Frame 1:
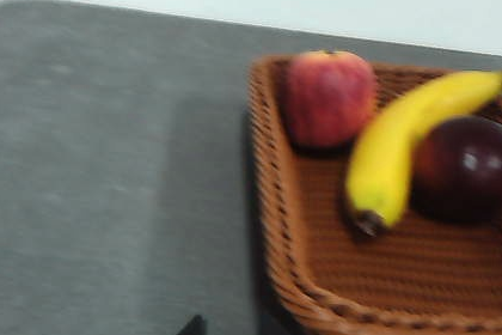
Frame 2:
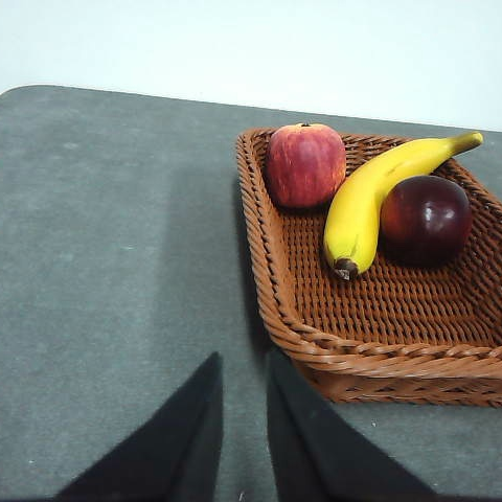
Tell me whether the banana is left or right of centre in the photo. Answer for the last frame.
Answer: Right.
